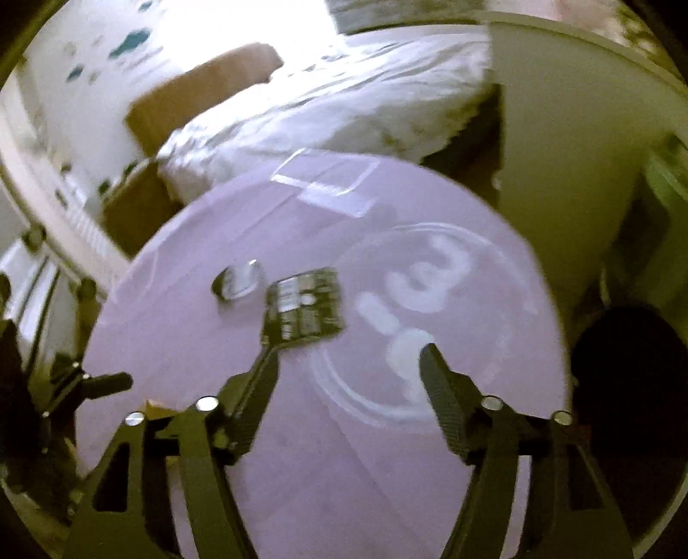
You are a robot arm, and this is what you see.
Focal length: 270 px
### Length of the straight line joining the point at (350, 219) and the point at (505, 250) (centimetres)? Just the number.
14.0

### What's the camera's distance to the point at (403, 66) (centimetres)? Just the number.
99.7

### Estimate the depth separation of the point at (505, 250) relative to the point at (466, 417). Answer in centimetres. Just the number.
10.7

